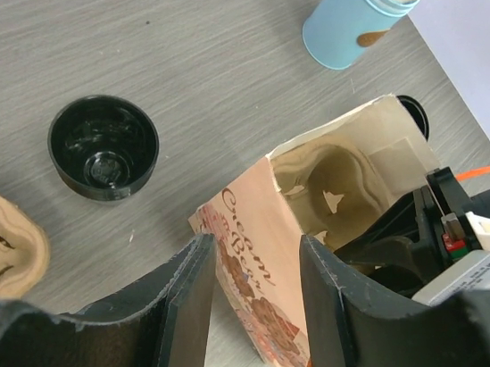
[request] How much further along its pointing direction must the tool tip go to reach the level of the brown cup carrier at (12, 244)? Answer in inches. Number only.
[reply] 4.1
[request] Does the TCP fall short of the paper bag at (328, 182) after 2 in along its heading?
[reply] yes
[request] For the brown cup carrier at (12, 244), what's the left/right correction for the gripper? Answer in inches.
[reply] left: 9.6
[request] gripper has to go left to reach the paper bag?
[reply] no
